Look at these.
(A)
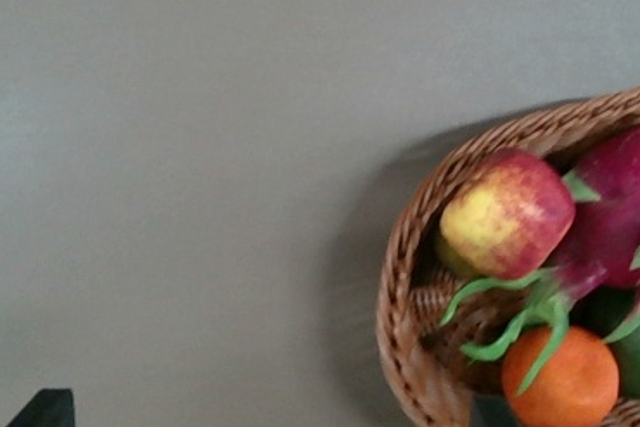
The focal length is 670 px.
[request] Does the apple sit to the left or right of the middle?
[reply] right
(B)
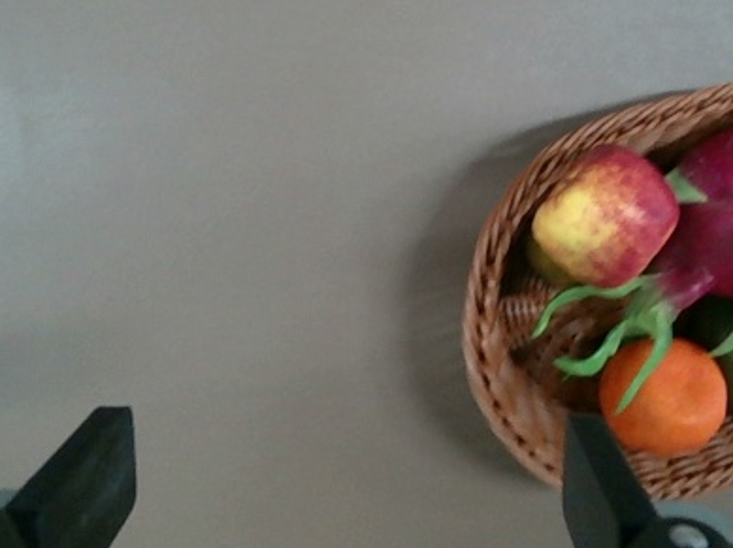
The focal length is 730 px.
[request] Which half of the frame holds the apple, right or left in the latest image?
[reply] right
